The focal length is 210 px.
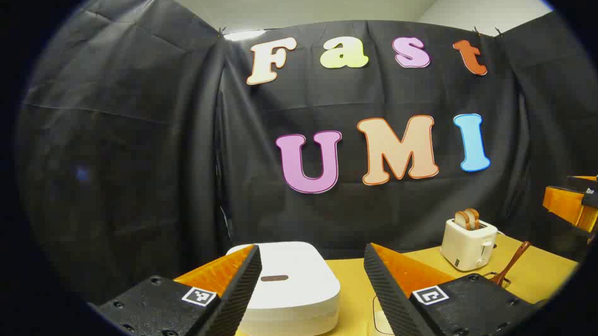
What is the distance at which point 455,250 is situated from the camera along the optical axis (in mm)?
434

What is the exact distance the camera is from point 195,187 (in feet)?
2.421

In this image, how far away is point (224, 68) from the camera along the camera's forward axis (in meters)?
0.916

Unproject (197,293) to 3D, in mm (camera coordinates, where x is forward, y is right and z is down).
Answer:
(68, -49, 67)

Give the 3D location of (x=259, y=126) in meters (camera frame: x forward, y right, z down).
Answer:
(0.878, -0.181, -0.211)

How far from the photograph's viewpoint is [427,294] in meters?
0.056

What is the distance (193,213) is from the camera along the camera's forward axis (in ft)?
2.334

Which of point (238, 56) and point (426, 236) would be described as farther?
point (238, 56)

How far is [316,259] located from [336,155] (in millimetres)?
503

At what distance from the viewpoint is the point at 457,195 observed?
2.129 ft

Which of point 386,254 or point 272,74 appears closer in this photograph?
point 386,254

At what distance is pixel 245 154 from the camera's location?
2.902ft

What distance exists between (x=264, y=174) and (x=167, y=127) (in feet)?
1.504

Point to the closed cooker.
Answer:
[288, 290]

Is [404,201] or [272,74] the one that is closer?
[404,201]

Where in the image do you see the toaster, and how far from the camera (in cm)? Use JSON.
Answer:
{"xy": [468, 244], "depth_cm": 37.1}

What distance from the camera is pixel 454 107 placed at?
631 mm

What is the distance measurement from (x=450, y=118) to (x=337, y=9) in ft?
3.410

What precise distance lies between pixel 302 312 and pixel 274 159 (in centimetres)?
70.4
